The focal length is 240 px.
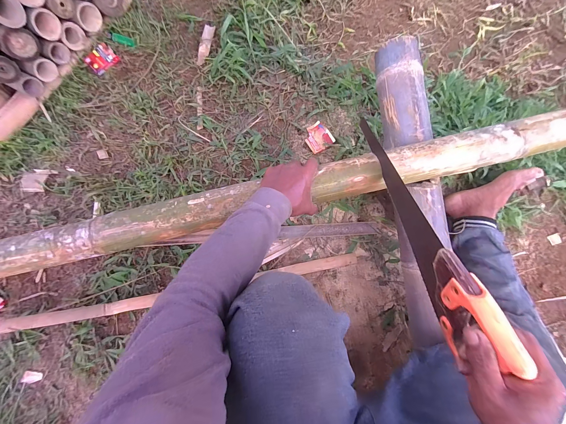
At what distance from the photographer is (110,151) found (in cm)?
74.3

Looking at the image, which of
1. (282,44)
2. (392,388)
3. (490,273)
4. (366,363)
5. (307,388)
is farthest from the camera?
(282,44)

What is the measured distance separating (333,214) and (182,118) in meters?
0.560

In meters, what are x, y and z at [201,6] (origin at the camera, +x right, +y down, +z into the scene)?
(-0.311, -0.788, 0.922)

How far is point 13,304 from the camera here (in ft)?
2.042

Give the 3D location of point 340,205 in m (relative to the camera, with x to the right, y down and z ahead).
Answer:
(0.165, -0.018, 0.683)

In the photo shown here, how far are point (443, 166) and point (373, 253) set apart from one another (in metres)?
0.283

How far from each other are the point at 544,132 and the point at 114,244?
2.769ft

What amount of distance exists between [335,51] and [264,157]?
473 mm

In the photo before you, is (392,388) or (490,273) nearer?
(392,388)

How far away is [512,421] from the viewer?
23.4 cm

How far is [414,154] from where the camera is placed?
17.72 inches

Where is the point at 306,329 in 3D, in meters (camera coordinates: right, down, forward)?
(0.021, 0.105, 0.215)

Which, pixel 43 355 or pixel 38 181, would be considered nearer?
pixel 43 355

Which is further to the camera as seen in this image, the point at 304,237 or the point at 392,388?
the point at 304,237

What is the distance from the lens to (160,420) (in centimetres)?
15.0

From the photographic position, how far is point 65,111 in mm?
789

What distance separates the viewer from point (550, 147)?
45.1 cm

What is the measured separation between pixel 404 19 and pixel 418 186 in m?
0.760

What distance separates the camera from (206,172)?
0.709 m

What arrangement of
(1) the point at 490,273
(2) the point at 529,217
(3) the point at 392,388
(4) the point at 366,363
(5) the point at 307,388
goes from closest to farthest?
(5) the point at 307,388
(3) the point at 392,388
(1) the point at 490,273
(4) the point at 366,363
(2) the point at 529,217

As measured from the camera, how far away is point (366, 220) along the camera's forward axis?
26.83 inches

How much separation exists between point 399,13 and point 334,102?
475 mm
